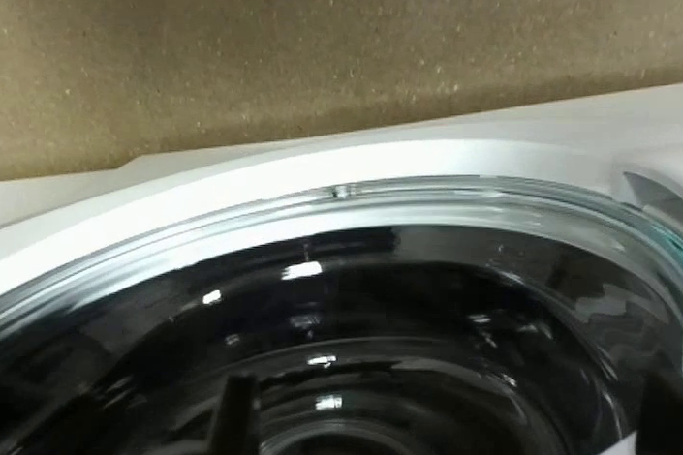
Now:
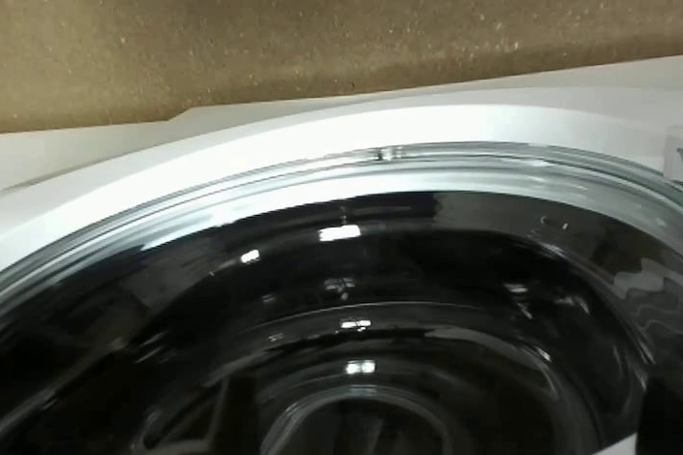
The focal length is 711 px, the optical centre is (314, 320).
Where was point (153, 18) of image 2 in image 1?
[98, 69]
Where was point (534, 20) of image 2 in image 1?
[471, 63]
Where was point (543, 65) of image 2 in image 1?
[482, 105]
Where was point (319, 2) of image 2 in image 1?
[263, 50]
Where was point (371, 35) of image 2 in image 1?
[316, 81]
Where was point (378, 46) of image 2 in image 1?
[323, 92]
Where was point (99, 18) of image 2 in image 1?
[42, 70]
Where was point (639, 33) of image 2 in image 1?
[571, 73]
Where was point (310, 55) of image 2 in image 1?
[257, 102]
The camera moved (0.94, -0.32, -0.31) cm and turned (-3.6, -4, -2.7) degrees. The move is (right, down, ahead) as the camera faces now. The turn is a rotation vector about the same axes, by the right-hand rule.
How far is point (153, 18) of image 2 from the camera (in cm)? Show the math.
Match in image 1: (98, 69)
Lens distortion: small
Without the rotation = (98, 69) rotated by (3.6, 4, 2.7) degrees = (160, 14)
Shift in x = 160 - 153 = 7 px, too small to triangulate
Estimated depth: about 89.3 cm
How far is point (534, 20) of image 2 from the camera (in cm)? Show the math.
Match in image 1: (471, 63)
Lens distortion: small
Without the rotation = (471, 63) rotated by (3.6, 4, 2.7) degrees = (542, 15)
Shift in x = 542 - 534 = 8 px, too small to triangulate
Estimated depth: about 78.3 cm
